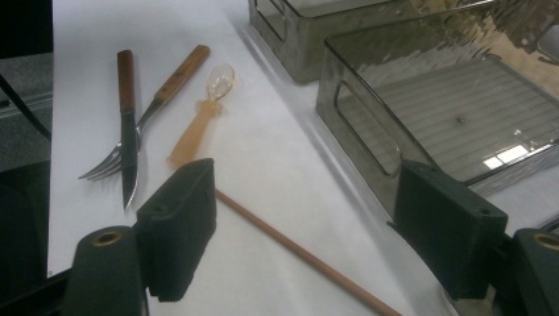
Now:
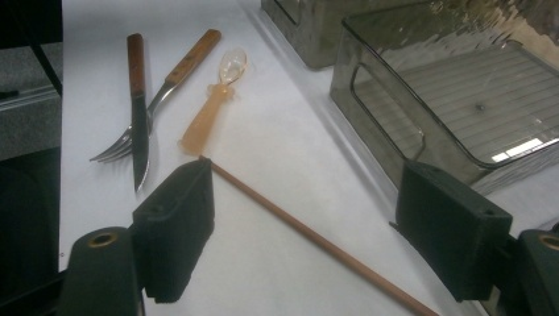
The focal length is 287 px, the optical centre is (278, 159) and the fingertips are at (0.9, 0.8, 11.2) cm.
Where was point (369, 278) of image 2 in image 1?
[351, 291]
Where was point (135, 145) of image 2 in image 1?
[124, 162]
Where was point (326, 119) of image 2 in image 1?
[312, 133]
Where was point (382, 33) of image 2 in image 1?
[365, 50]
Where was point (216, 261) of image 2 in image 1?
[203, 276]
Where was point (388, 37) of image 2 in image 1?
[371, 53]
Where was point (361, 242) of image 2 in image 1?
[346, 255]
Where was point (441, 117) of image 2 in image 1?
[417, 133]
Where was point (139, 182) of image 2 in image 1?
[127, 199]
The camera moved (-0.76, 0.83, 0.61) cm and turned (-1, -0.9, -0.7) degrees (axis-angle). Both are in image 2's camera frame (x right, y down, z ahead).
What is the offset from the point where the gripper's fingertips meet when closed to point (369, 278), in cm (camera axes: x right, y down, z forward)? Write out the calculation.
Match in image 1: (351, 291)
Lens distortion: small
With the camera's turn undone = (351, 291) rotated by (1, 0.9, 0.7) degrees = (354, 286)
Disparity in x = 354 - 369 = -15 px
Pixels from centre = 354 - 278 = 76 px
Depth = (focal length * move right - pixels from centre * move ahead) / disparity = (287 * (-0.76) - 76 * 0.61) / (-15) = (-218.12 - 46.36) / (-15) = -264.48 / (-15) = 17.6 cm
Right of the camera = (x - centre x) * depth / focal length = (369 - 278) * 17.6 / 287 = 5.6 cm
Down from the camera = (y - centre y) * depth / focal length = (278 - 159) * 17.6 / 287 = 7.3 cm
From the fingertips = (right, down, depth) - fingertips = (5.6, 7.3, 17.6) - (0.9, 0.8, 11.2) = (4.7, 6.5, 6.4) cm
Is that point where the fingertips would close? no
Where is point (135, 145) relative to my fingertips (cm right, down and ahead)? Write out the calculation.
Match in image 1: (124, 162)
Lens distortion: small
With the camera's turn undone = (124, 162) rotated by (1, 0.9, 0.7) degrees = (130, 155)
Disparity in y = 155 - 145 = 10 px
Pixels from centre = 155 - 159 = -4 px
Depth = (focal length * move down - pixels from centre * move ahead) / disparity = (287 * 0.83 - (-4) * 0.61) / 10 = (238.21 - (-2.44)) / 10 = 240.65 / 10 = 24.1 cm
Right of the camera = (x - centre x) * depth / focal length = (135 - 278) * 24.1 / 287 = -12.0 cm
Down from the camera = (y - centre y) * depth / focal length = (145 - 159) * 24.1 / 287 = -1.2 cm
From the fingertips = (right, down, depth) - fingertips = (-12.0, -1.2, 24.1) - (0.9, 0.8, 11.2) = (-12.9, -2.0, 12.9) cm
Is that point where the fingertips would close? no
